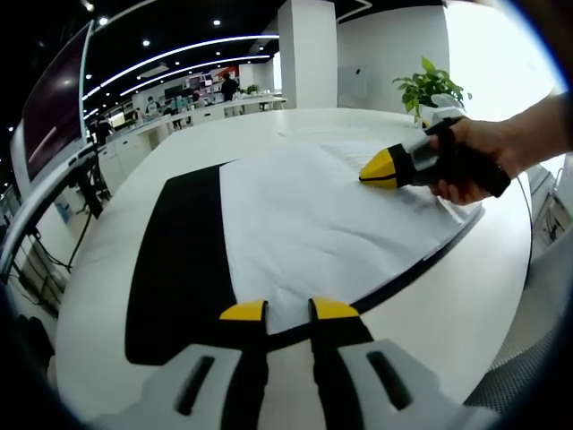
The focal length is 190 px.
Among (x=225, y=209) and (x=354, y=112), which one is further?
(x=354, y=112)

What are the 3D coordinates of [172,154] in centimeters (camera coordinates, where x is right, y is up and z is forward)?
(-33.4, 17.3, 44.8)

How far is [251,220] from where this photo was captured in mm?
195

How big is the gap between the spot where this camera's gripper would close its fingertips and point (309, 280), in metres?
0.024

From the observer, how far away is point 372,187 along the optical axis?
22.2 cm

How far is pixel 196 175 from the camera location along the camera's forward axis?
0.306 meters

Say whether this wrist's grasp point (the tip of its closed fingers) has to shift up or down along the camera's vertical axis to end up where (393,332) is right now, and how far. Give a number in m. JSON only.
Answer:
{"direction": "down", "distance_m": 0.023}

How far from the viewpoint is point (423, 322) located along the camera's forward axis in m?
0.096

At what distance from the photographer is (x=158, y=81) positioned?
401.9 cm

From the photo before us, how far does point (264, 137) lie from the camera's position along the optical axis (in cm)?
46.2

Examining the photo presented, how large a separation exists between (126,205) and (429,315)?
44.2 centimetres

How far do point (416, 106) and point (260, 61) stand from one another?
6.902 metres

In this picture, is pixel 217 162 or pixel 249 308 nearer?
pixel 249 308

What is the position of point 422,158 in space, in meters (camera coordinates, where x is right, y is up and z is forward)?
(0.147, 0.062, 0.163)

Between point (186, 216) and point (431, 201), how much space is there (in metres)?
0.311

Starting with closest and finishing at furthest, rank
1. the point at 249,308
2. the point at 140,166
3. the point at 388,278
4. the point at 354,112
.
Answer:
the point at 249,308, the point at 388,278, the point at 140,166, the point at 354,112

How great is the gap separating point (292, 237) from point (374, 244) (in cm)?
7.5

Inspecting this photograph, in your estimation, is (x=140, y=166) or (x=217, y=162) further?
(x=140, y=166)

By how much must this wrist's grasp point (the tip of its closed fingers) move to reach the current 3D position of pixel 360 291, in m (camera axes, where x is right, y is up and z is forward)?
(0.049, 0.003, 0.007)

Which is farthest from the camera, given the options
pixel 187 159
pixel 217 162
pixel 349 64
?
pixel 349 64

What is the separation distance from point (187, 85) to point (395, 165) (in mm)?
5370

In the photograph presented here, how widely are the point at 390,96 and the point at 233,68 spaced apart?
18.228 feet

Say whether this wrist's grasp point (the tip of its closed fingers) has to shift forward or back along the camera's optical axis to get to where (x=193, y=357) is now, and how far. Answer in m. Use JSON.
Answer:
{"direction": "back", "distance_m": 0.069}

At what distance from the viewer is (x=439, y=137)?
14.5 centimetres

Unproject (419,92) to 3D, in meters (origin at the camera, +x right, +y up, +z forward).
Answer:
(0.585, 0.545, 0.554)

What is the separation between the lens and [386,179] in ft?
0.664

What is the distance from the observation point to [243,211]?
0.208 meters
